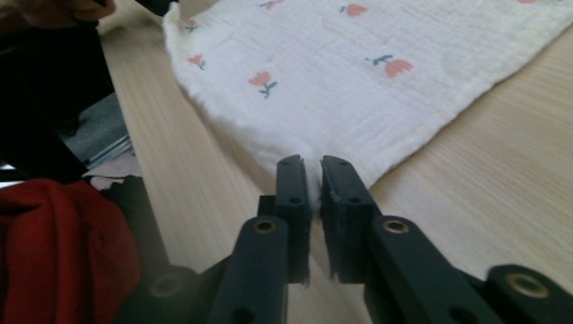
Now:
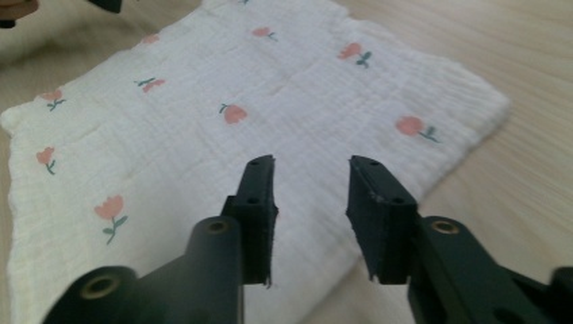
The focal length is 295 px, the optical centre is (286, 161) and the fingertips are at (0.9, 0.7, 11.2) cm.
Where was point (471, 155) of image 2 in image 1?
out of view
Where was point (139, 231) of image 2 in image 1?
[289, 89]
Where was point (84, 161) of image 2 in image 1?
[227, 58]
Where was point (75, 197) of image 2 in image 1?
[228, 78]
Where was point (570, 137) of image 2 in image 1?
out of view
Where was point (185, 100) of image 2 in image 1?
[306, 8]
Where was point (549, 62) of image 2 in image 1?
out of view
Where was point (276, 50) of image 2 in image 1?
out of view
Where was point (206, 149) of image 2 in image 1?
[335, 34]
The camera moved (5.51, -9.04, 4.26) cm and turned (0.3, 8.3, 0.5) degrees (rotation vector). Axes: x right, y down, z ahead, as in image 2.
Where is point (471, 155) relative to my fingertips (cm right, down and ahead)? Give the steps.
In image 1: out of view, so can't triangulate
Depth by eye ≈ 15.8 cm
Right of the camera = (x - centre x) × depth / focal length = (471 - 286) × 15.8 / 295 = 9.9 cm
Down from the camera = (y - centre y) × depth / focal length = (155 - 161) × 15.8 / 295 = -0.3 cm
From the fingertips = (right, down, depth) - fingertips = (9.9, -0.3, 15.8) - (0.9, 0.7, 11.2) = (9.0, -1.0, 4.6) cm
If I closed now, would that point be between the fingertips? no
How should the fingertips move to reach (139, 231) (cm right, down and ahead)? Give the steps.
In image 1: (289, 89)
Lens distortion: small
Without the rotation = (289, 89) rotated by (-0.3, -8.3, -0.5) degrees = (245, 90)
Parallax in y = 90 - 231 = -141 px
Pixels from centre = 90 - 161 = -71 px
Depth = (focal length × move down - pixels from centre × move ahead) / parallax = (295 × (-9.04) - (-71) × 4.26) / (-141) = (-2666.8 - (-302.46)) / (-141) = -2364.34 / (-141) = 16.8 cm
Right of the camera = (x - centre x) × depth / focal length = (139 - 286) × 16.8 / 295 = -8.4 cm
Down from the camera = (y - centre y) × depth / focal length = (231 - 161) × 16.8 / 295 = 4.0 cm
From the fingertips = (right, down, depth) - fingertips = (-8.4, 4.0, 16.8) - (0.9, 0.7, 11.2) = (-9.3, 3.3, 5.6) cm
If I closed now, would that point be between the fingertips? no
